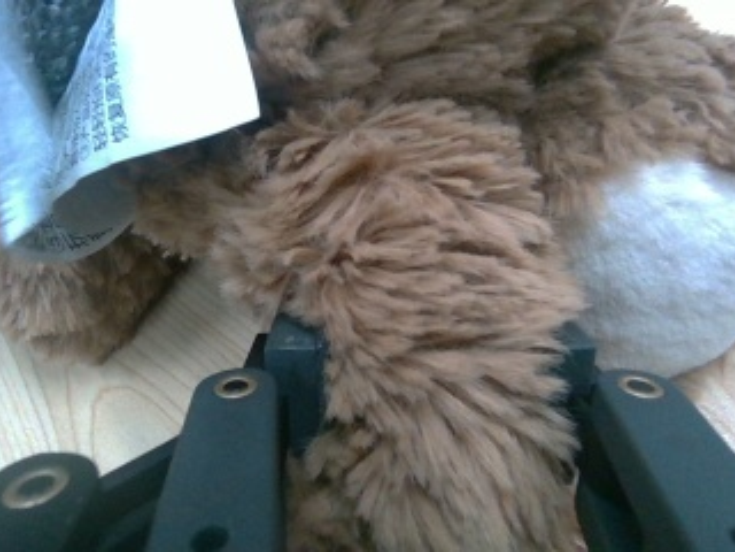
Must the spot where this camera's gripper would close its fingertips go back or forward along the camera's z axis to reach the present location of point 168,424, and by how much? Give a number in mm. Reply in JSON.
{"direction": "forward", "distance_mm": 22}

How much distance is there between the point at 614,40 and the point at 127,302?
0.466 ft

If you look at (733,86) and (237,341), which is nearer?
(733,86)

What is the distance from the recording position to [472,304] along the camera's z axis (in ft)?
0.239

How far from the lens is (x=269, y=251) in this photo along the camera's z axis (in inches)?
3.12

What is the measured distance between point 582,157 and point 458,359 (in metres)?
0.042

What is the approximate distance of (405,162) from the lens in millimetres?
80

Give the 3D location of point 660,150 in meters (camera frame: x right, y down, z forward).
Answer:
(0.049, -0.021, 0.083)

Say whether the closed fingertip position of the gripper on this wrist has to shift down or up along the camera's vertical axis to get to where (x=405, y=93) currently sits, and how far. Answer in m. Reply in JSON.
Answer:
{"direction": "up", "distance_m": 0.038}

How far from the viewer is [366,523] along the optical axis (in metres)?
0.069

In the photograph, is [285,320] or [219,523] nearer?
[219,523]

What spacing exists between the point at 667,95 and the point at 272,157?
6.8 cm

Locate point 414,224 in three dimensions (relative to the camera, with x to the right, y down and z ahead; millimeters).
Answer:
(7, -8, 77)

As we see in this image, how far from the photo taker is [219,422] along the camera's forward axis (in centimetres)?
6.3

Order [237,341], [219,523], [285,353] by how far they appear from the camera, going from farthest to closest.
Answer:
1. [237,341]
2. [285,353]
3. [219,523]

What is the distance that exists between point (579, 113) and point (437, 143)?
2.9cm

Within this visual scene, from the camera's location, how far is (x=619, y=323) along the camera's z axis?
8.6 cm

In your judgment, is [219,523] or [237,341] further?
[237,341]

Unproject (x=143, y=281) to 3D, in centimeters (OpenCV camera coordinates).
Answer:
(-7.0, 0.2, 15.5)

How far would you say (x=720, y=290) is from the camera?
83 mm

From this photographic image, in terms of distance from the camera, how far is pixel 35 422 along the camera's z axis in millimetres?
143

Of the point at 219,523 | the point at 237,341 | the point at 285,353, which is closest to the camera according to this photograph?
the point at 219,523

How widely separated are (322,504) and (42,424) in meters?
0.114

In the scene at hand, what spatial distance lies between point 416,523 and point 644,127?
0.237 ft

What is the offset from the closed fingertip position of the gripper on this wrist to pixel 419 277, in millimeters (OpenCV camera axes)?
(0, -6, -38)

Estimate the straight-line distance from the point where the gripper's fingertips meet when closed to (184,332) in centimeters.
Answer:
7.7

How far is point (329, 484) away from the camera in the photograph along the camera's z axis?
0.071 meters
